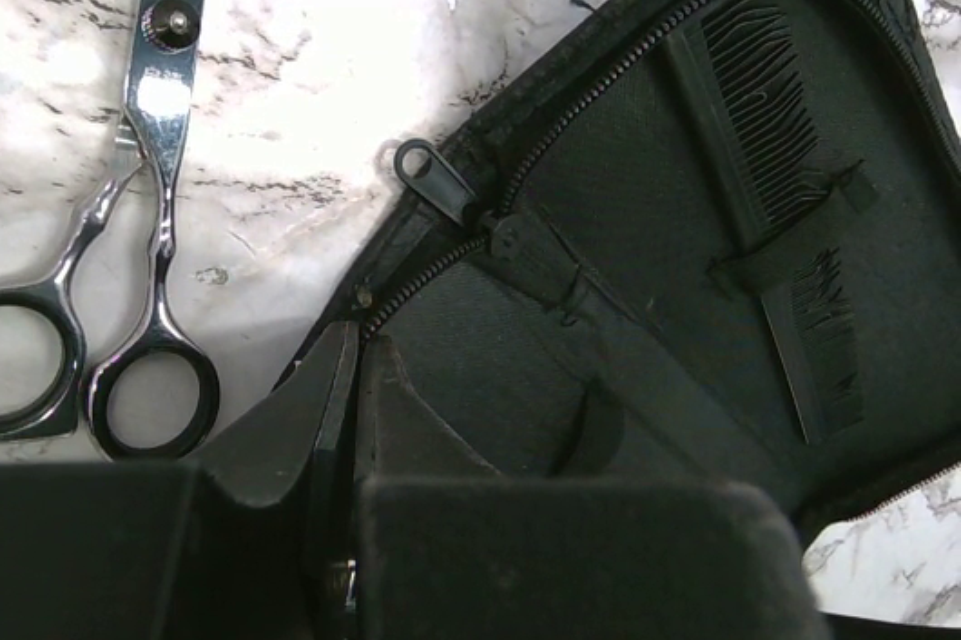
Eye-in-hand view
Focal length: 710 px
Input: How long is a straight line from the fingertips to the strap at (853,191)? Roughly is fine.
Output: ~14 centimetres.
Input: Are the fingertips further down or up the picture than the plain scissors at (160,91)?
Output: Down.
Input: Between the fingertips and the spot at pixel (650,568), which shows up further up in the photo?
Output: The fingertips.
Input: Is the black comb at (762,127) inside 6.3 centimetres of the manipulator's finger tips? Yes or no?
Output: No.
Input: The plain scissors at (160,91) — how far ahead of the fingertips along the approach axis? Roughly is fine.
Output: ~2 centimetres.
